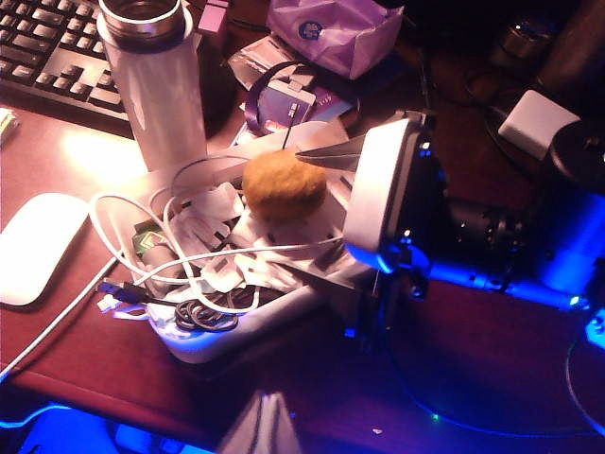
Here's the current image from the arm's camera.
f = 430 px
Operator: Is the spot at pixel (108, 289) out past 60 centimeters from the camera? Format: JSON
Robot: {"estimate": false}
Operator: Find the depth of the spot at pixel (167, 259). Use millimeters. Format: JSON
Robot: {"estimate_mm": 357}
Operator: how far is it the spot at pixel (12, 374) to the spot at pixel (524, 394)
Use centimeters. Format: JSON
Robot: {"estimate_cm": 45.1}
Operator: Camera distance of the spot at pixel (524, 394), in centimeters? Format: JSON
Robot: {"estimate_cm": 40.4}
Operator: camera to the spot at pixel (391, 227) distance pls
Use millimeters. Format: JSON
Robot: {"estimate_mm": 208}
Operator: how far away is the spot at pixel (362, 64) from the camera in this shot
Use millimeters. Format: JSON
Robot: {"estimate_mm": 510}
